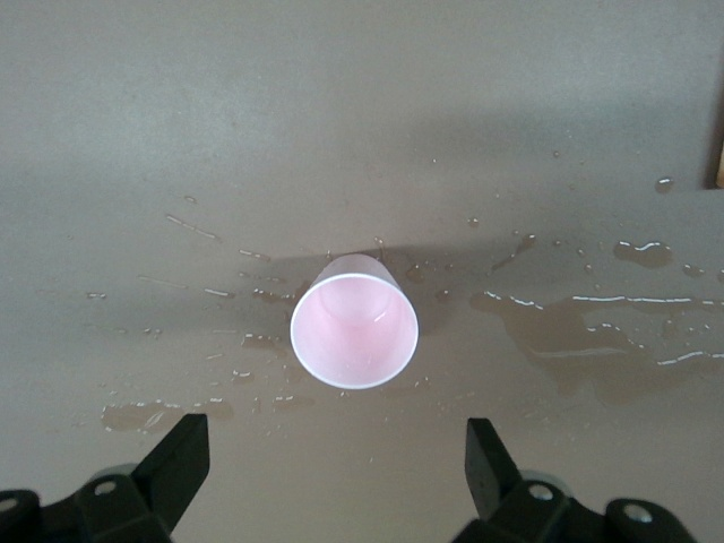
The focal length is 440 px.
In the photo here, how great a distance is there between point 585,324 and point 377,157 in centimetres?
21.7

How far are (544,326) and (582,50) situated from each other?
204 mm

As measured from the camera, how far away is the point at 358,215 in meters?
0.327

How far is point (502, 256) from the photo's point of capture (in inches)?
13.32

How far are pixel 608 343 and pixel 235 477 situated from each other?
0.352m

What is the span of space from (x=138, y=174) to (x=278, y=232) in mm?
108

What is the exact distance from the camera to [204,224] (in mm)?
328

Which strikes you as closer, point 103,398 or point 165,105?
point 165,105

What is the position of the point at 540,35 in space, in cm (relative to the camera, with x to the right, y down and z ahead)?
(11.6, -16.0, 28.9)

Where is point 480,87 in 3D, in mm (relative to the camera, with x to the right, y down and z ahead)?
(78, -129, 299)

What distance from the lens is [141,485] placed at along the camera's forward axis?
0.370 feet

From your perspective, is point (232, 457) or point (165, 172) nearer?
point (165, 172)

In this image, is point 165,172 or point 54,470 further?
point 54,470

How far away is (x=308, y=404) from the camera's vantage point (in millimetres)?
382

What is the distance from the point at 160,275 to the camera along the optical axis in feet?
1.117

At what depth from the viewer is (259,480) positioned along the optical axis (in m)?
0.408

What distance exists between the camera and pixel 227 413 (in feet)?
1.258
